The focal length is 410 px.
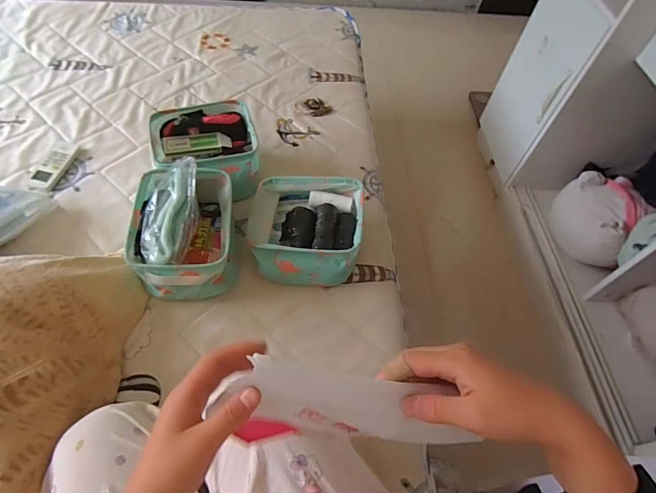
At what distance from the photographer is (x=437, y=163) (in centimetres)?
213.0

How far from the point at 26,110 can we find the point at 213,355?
0.971 meters

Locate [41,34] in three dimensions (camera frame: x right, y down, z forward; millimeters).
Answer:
(-817, -603, 1091)

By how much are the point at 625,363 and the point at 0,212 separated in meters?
1.457

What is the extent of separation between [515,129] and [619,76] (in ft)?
1.040

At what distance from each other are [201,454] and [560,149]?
1.373 metres

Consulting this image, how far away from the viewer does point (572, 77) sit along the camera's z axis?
3.576ft

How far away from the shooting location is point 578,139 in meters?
1.264

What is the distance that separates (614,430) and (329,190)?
0.898m

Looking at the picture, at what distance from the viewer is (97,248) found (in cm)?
75.5

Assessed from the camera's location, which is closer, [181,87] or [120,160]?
[120,160]

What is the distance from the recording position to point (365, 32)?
2328mm

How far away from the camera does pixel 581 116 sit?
1196 mm

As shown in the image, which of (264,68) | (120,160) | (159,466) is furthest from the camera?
(264,68)

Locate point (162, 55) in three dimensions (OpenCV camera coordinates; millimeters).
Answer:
(-461, -531, 1082)

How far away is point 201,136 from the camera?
829 millimetres

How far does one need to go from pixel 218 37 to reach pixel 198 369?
44.14 inches

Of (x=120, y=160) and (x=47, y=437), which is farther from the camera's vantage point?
(x=120, y=160)

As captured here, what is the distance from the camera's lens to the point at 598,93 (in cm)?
113.9

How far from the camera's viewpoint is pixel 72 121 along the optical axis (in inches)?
36.40

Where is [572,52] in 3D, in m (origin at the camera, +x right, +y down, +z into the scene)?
(0.646, -0.516, 1.095)

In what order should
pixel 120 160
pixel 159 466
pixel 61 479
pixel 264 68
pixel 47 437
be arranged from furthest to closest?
1. pixel 264 68
2. pixel 120 160
3. pixel 47 437
4. pixel 61 479
5. pixel 159 466

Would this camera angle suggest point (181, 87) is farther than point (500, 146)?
No
